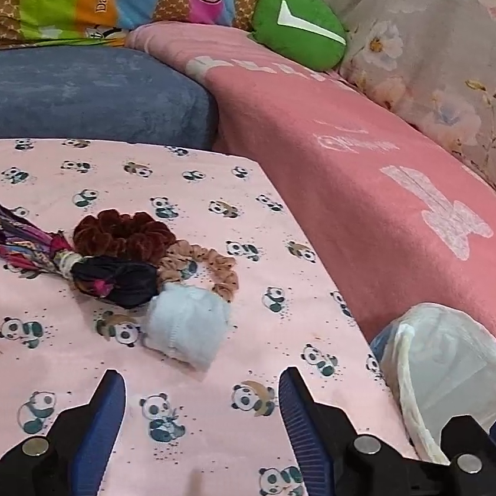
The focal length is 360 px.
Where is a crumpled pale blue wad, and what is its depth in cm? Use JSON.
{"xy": [187, 327], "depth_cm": 24.8}
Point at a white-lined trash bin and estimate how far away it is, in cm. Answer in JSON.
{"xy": [453, 370], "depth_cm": 42.0}
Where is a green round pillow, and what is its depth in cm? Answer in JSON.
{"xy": [299, 30], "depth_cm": 100.2}
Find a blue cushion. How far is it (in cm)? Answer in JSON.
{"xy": [34, 98], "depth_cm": 54.1}
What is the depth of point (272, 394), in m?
0.27
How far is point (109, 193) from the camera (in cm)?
38.2
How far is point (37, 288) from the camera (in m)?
0.28
